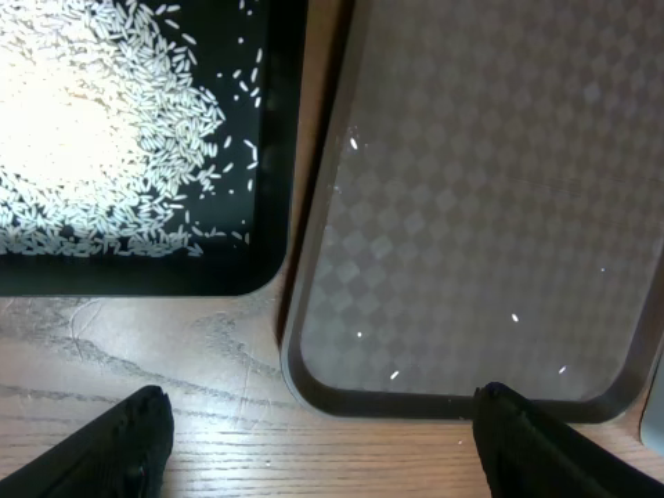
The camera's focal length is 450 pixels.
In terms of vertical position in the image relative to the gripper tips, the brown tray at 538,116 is further up.
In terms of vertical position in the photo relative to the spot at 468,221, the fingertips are further down.
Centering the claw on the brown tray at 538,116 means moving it 13.7 centimeters right and 2.4 centimeters up.
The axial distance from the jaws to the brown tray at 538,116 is 21.6 centimeters.
